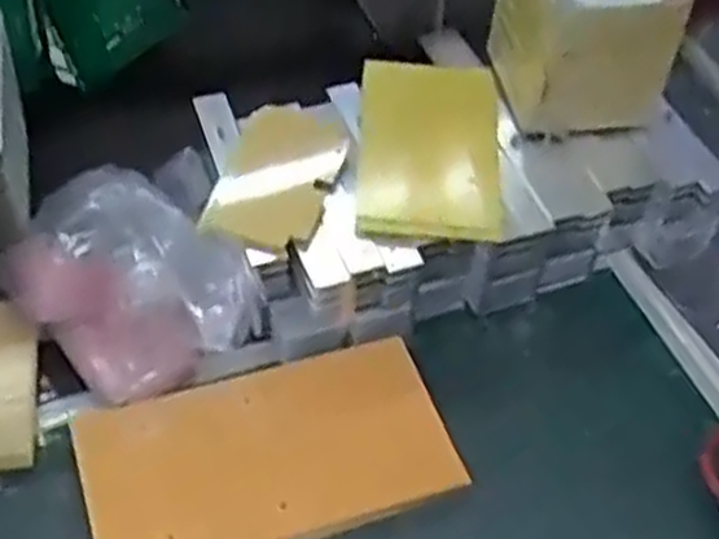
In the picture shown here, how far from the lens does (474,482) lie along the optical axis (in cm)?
62.6

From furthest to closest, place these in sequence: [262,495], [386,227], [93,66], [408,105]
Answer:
[93,66] → [408,105] → [386,227] → [262,495]

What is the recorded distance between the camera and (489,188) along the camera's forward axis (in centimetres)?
68.7

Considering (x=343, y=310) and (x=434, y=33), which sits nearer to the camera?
(x=343, y=310)

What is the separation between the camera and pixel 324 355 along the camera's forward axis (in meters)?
0.689

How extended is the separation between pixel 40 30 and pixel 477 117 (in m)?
0.388

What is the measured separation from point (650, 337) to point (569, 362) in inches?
2.75

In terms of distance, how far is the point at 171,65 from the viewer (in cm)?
88.4

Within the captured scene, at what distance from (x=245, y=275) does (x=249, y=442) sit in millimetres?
105

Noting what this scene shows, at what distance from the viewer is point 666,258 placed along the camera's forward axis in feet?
2.506

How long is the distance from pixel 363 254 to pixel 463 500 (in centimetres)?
17.1

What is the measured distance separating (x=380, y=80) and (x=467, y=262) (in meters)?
0.166

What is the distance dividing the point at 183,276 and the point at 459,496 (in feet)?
0.738

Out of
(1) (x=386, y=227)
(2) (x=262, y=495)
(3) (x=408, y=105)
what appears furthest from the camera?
(3) (x=408, y=105)

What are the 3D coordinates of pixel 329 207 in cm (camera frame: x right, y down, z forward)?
(-2.0, -4.2, 67.7)

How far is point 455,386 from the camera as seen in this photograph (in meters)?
0.667

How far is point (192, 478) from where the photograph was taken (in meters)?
0.599

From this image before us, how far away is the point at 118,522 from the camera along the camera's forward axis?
1.913ft

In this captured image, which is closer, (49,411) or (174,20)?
(49,411)

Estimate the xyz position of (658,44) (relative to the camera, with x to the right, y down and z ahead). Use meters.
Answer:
(0.218, -0.164, 0.716)

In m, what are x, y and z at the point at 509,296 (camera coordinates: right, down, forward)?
(0.111, 0.020, 0.724)

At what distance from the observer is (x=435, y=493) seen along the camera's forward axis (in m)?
0.619

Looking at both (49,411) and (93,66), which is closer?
(49,411)
